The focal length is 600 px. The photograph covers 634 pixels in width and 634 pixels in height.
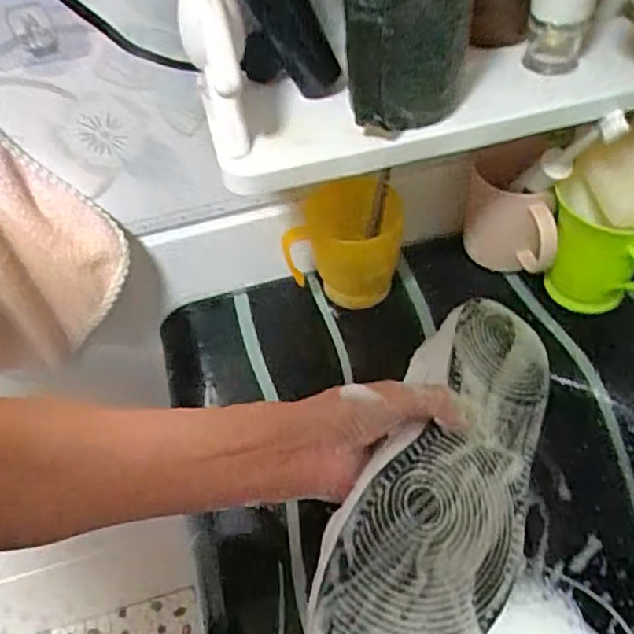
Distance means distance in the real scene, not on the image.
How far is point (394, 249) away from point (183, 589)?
95.4cm

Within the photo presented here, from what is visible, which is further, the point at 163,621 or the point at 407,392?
the point at 163,621

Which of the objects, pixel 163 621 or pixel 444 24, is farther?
pixel 163 621

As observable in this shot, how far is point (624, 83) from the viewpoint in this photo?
403mm

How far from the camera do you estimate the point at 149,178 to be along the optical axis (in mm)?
505

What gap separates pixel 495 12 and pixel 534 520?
1.391ft

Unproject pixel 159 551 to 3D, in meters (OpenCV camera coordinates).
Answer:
(-0.285, 0.424, 1.090)

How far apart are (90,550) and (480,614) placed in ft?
2.97

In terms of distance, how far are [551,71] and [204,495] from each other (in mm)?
358

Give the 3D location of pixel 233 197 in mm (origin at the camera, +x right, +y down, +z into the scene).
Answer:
(-75, -106, 540)

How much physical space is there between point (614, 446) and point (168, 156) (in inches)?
17.43

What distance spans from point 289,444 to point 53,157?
296 mm

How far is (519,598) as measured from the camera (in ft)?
1.73

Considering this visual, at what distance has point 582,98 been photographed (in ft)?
1.28

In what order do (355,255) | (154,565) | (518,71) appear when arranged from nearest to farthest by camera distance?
1. (518,71)
2. (355,255)
3. (154,565)

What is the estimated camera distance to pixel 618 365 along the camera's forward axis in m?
0.53

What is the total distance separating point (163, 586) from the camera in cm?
113.2

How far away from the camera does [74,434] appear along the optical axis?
34.2cm

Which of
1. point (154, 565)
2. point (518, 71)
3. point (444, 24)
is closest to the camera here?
point (444, 24)

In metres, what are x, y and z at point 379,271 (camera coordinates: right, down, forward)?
(0.056, -0.041, 0.541)

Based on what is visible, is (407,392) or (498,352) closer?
(407,392)

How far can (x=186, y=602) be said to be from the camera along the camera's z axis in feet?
3.87

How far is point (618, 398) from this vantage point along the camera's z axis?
1.684 ft
